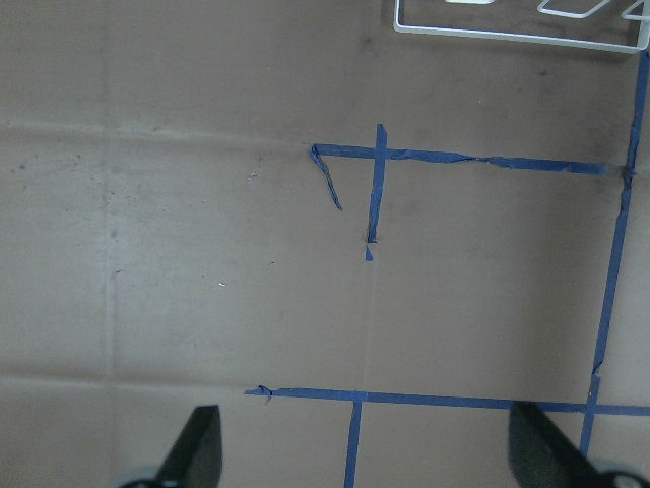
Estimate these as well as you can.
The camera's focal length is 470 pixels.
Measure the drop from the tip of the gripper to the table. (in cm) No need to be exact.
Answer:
The tips are 30cm up.
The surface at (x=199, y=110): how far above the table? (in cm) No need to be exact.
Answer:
Its height is 0cm.
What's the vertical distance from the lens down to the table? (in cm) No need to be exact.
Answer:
It's 45cm up.
